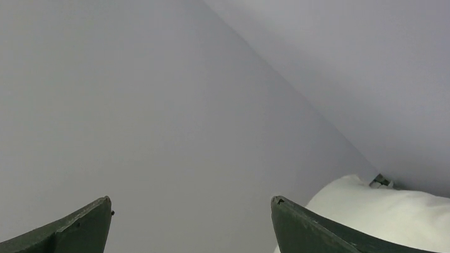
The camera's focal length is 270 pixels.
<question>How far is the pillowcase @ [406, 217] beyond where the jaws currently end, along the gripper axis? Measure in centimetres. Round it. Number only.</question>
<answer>11</answer>
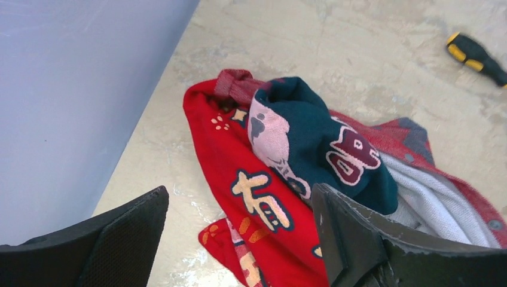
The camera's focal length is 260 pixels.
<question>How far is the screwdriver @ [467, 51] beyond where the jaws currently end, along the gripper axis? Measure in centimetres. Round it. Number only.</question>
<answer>26</answer>
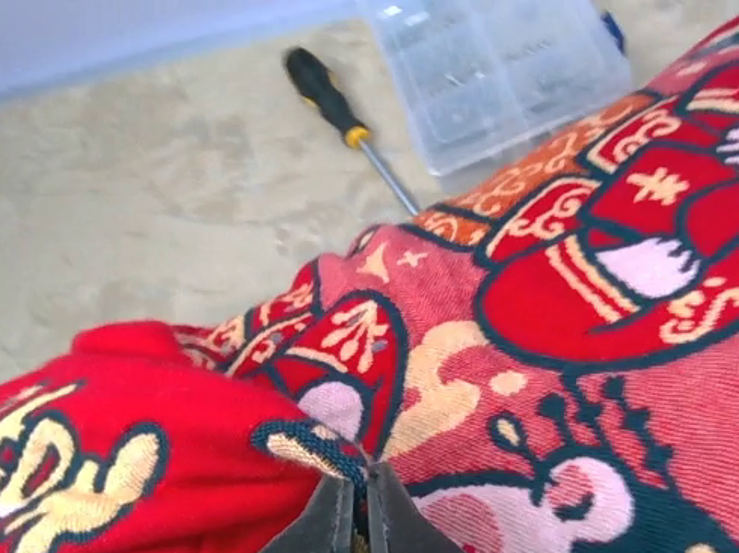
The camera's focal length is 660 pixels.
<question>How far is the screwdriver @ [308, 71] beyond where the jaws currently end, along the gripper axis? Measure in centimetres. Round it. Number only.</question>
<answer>42</answer>
